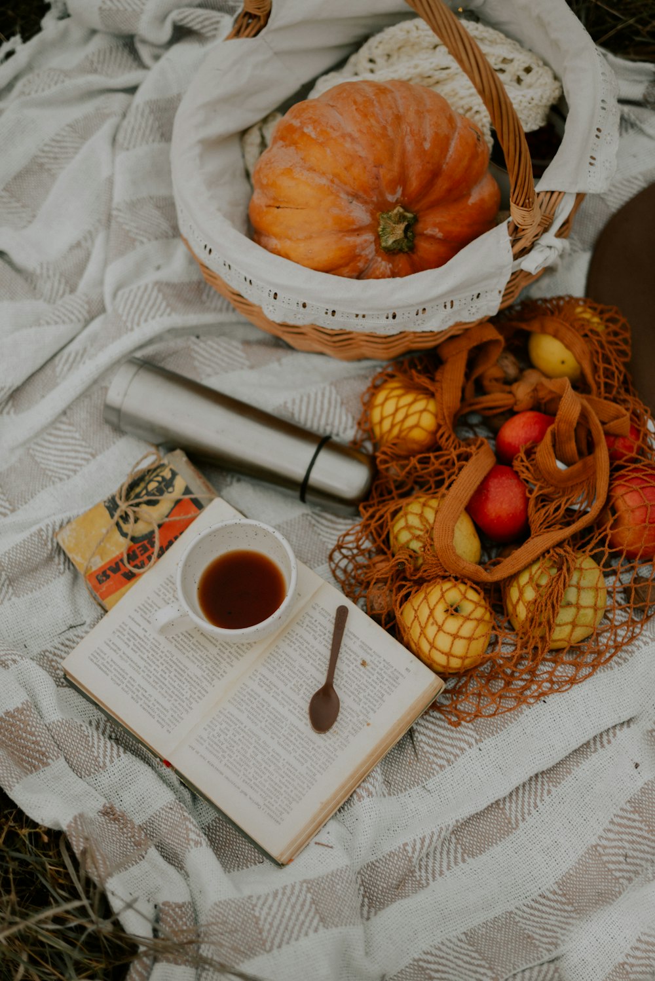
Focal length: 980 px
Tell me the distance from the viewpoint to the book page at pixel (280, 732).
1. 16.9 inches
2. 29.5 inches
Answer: 2
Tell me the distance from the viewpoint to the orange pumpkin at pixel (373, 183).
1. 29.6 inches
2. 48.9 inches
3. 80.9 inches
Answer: 1
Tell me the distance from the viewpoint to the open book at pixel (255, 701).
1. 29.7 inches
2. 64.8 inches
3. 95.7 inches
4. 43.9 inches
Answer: 1
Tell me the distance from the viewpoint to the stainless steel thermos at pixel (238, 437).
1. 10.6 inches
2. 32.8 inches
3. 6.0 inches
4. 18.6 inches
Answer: 2
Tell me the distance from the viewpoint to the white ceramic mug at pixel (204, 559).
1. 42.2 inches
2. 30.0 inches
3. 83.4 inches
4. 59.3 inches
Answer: 2
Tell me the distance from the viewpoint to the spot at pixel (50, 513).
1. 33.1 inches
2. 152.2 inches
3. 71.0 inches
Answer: 1
